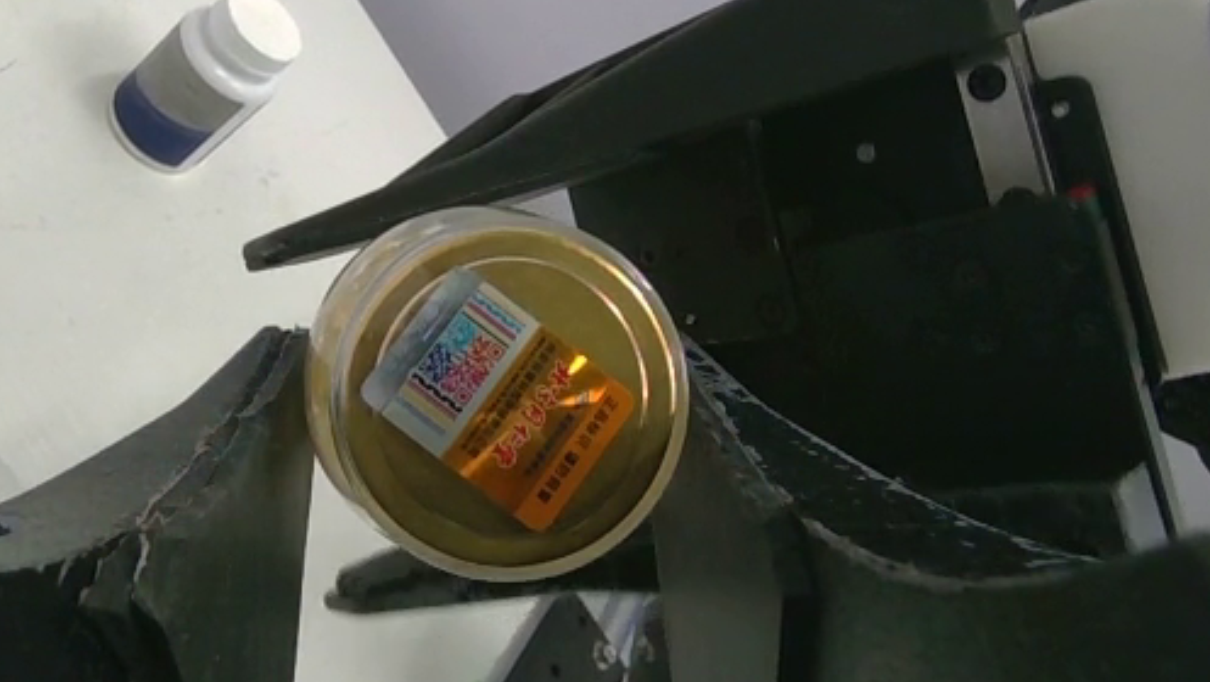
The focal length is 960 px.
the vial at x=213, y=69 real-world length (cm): 9.5
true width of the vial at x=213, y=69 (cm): 4.7
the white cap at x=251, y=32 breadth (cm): 3.7
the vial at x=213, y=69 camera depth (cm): 39.9
